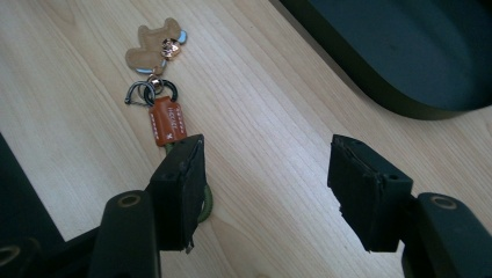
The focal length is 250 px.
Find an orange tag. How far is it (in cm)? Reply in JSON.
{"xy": [165, 112], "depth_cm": 19.9}
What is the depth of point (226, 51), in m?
0.224
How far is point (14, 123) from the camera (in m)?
0.209
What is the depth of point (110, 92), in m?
0.215
